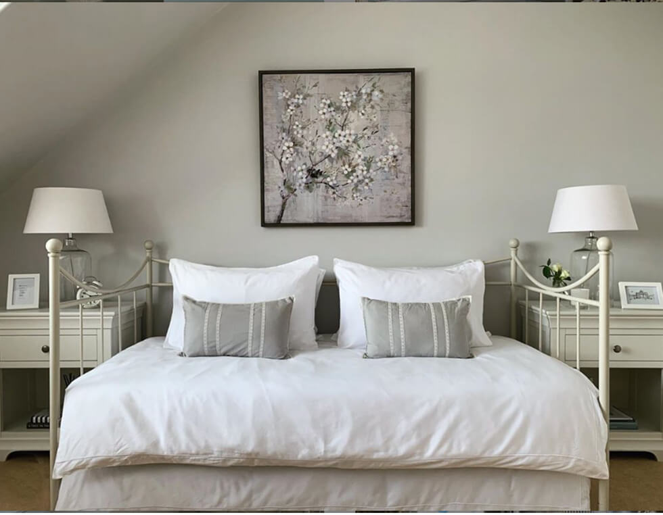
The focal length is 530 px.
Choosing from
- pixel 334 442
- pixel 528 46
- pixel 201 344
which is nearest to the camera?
pixel 334 442

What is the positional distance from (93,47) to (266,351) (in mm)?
1412

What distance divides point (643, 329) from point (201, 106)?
221 cm

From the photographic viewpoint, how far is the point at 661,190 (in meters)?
2.57

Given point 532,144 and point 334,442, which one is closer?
point 334,442

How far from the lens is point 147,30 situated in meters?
2.34

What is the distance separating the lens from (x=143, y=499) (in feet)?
5.41

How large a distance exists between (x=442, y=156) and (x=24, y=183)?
203cm

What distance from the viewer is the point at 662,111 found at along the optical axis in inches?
101

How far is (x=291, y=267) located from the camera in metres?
2.37

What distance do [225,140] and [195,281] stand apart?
741 mm

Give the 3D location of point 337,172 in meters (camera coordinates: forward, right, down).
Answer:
(2.58, 0.03, -0.41)

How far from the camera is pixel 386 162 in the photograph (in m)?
2.57

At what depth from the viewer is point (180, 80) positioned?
258cm

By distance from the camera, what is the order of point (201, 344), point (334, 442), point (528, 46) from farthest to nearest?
1. point (528, 46)
2. point (201, 344)
3. point (334, 442)

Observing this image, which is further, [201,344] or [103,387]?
[201,344]

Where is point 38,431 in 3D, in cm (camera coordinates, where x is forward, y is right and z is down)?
(229, -125, 75)

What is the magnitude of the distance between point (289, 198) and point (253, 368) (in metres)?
1.02

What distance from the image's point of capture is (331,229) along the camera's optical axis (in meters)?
2.61

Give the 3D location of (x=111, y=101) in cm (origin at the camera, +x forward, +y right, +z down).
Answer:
(257, -106, -75)

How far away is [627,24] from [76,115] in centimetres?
264

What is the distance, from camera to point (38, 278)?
2369 millimetres

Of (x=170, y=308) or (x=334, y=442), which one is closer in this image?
(x=334, y=442)
